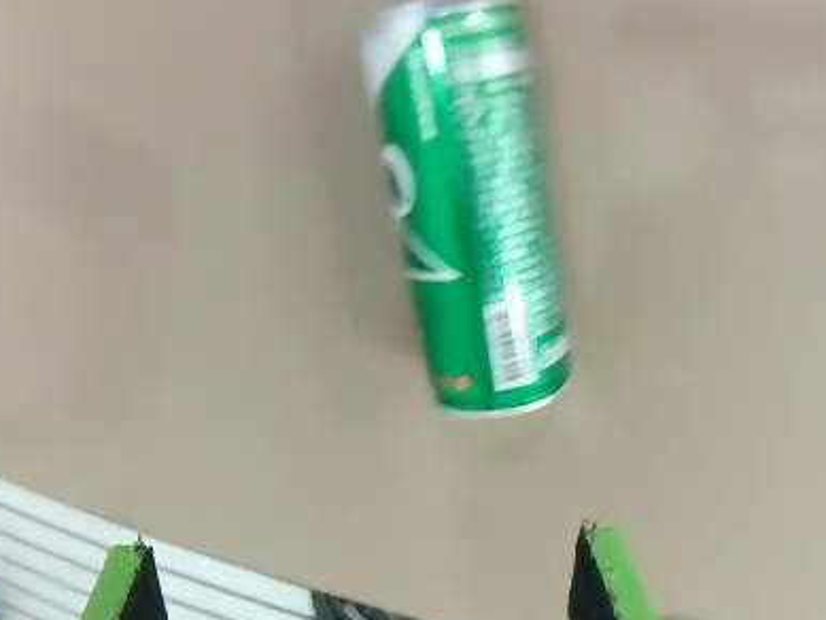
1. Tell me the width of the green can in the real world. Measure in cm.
4.8
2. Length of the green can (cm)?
12.8
